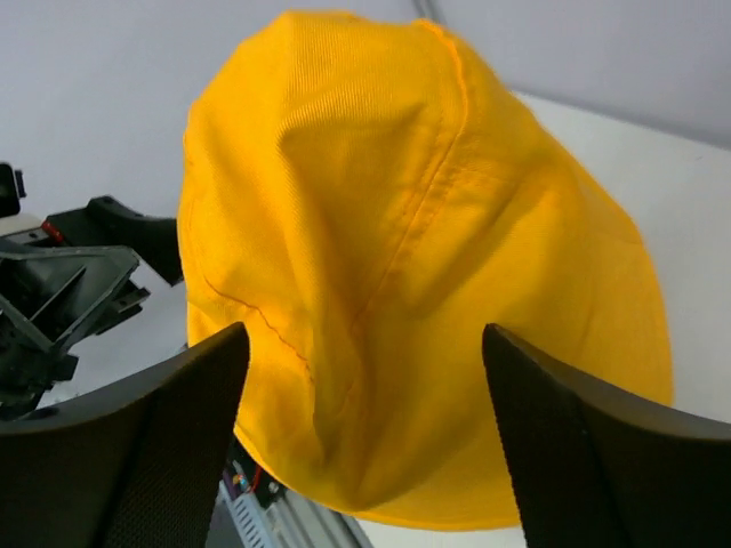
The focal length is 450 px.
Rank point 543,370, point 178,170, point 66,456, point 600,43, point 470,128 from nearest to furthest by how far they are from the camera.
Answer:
point 66,456
point 543,370
point 470,128
point 600,43
point 178,170

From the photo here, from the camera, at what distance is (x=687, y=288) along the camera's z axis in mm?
538

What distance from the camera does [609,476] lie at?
0.237 feet

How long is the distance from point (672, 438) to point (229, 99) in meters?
0.17

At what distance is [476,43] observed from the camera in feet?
2.72

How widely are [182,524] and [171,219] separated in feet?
1.09

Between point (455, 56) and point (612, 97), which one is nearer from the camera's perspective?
point (455, 56)

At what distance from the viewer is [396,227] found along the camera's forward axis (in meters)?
0.16

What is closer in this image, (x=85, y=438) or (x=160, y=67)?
(x=85, y=438)

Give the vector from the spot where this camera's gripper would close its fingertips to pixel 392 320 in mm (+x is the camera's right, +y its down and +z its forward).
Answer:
(9, -1, 16)

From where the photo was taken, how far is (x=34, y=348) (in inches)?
14.46

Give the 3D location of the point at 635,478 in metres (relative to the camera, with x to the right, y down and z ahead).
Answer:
(0.039, 0.030, 0.065)

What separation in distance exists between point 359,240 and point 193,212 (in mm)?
68

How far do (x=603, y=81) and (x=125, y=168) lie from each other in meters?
0.75

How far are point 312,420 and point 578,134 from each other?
73.8 cm

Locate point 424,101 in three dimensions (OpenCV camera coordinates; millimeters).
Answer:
(17, -57, 143)

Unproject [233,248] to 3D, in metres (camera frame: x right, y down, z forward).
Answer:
(-0.048, -0.010, 0.157)

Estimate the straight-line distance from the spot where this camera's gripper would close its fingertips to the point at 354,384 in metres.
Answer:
0.02

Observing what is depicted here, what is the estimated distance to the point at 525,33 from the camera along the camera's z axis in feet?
2.34

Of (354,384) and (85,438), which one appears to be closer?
(85,438)

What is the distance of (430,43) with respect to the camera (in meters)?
0.15

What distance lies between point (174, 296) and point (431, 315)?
0.81 m

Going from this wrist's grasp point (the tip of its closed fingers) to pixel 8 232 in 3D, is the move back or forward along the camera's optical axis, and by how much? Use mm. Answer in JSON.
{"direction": "forward", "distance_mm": 181}

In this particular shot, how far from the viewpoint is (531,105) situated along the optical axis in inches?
31.89

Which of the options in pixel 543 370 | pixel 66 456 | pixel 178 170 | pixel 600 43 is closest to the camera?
pixel 66 456

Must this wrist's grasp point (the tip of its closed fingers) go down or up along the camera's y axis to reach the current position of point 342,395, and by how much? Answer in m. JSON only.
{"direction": "down", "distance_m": 0.024}

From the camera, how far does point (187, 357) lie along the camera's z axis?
0.358 ft
